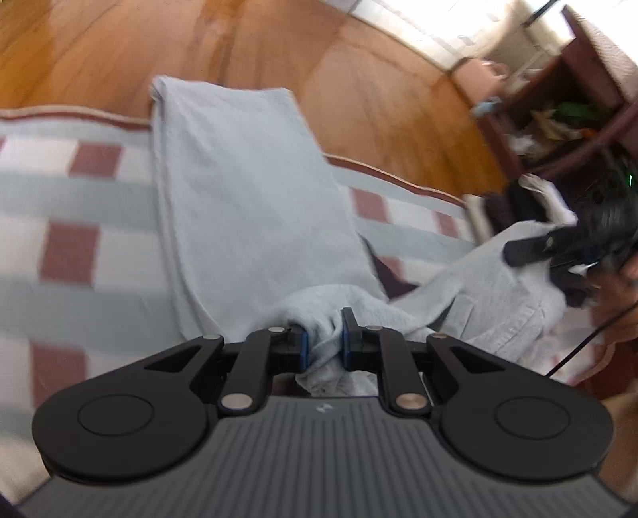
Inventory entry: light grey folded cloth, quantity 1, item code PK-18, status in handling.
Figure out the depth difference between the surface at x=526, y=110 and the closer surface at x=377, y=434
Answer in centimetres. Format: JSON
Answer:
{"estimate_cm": 101.9}
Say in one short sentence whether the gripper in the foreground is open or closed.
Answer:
The gripper is nearly closed, pinching the fabric.
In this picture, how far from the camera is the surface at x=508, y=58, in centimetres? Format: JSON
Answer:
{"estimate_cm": 118.0}
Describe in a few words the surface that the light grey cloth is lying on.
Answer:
A checked rug on a wooden floor
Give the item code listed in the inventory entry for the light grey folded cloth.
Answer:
Item code PK-18
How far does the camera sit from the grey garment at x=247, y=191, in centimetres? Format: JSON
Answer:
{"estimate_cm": 31.6}
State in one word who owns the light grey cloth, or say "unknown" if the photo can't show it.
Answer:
Unknown
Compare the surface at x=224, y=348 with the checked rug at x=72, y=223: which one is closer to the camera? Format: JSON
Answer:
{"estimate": "surface at x=224, y=348"}
